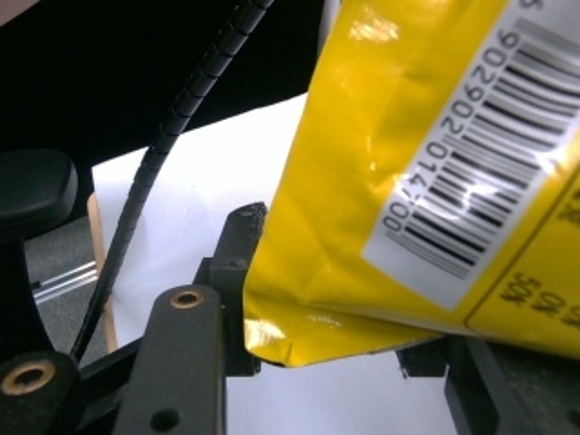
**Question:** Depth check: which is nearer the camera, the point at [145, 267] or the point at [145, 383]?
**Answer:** The point at [145, 383]

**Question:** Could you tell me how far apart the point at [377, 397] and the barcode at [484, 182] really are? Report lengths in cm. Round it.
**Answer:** 18 centimeters

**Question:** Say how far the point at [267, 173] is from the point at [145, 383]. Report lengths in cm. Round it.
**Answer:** 30 centimeters

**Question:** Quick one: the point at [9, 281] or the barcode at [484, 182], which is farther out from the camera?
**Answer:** The point at [9, 281]

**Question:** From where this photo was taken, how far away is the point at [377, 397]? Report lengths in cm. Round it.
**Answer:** 20 centimeters

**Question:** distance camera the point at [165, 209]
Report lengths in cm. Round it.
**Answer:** 33 centimeters

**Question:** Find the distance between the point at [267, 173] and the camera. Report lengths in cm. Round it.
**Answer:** 35 centimeters

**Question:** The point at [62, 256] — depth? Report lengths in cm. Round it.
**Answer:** 130 centimeters

